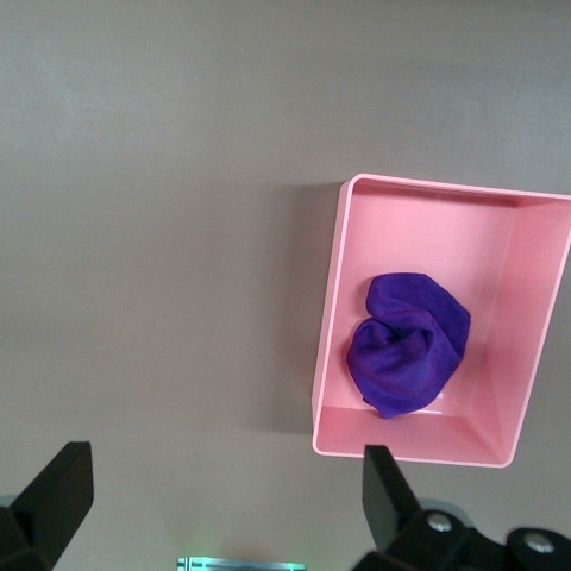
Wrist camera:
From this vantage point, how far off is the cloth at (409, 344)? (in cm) 55.7 centimetres
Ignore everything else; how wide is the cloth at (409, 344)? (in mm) 137 millimetres
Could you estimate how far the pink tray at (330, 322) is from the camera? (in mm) 497 millimetres
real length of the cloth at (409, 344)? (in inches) 7.7 inches
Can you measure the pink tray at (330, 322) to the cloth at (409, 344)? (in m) 0.125 metres
